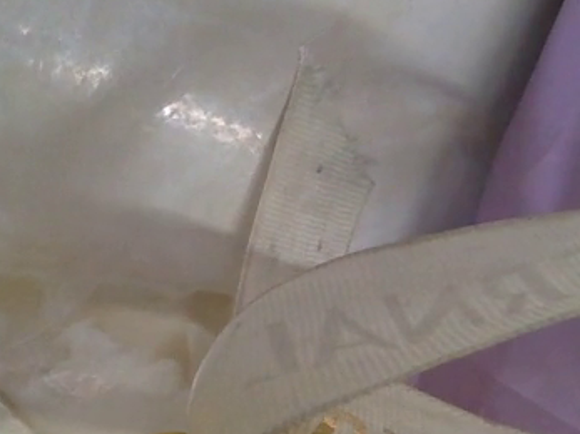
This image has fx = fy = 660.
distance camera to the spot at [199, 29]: 3.8 in.
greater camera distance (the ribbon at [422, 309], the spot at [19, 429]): The spot at [19, 429].
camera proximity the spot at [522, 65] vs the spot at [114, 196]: The spot at [114, 196].
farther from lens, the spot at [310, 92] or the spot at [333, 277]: The spot at [310, 92].
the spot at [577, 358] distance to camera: 4.8 in.
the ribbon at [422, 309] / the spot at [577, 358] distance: 2.4 in.
